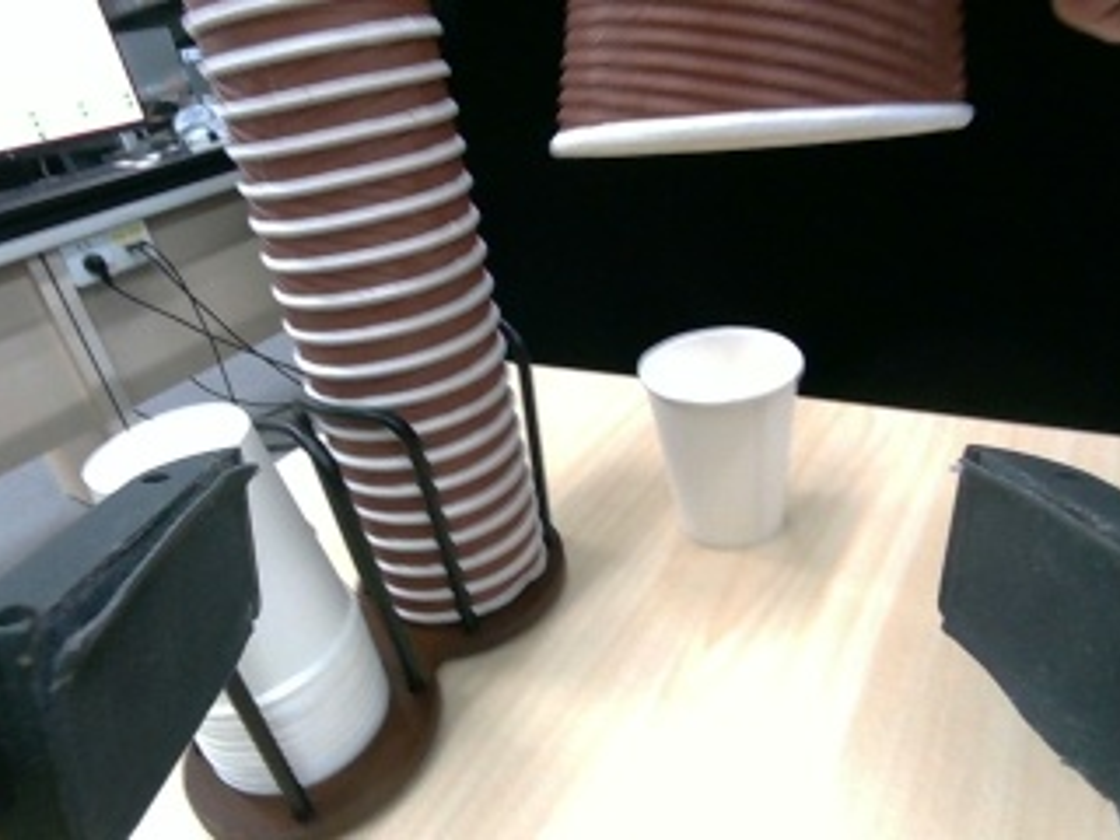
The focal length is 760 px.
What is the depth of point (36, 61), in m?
1.600
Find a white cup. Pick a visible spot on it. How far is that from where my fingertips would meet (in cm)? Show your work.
Where the fingertips would meet: pixel (603, 471), depth ≈ 11.4 cm
White cup: pixel (722, 376), depth ≈ 37.9 cm
Forward = object depth − fingertip depth = 37.9 − 11.4 = 26.5 cm
Right of the fingertips ≈ 8.2 cm
Down from the fingertips ≈ -3.0 cm
Distance = √(forward² + right² + down²) = √(26.5² + 8.2² + (-3.0)²) = 27.9 cm
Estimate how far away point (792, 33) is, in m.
0.138
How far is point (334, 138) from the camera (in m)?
0.252
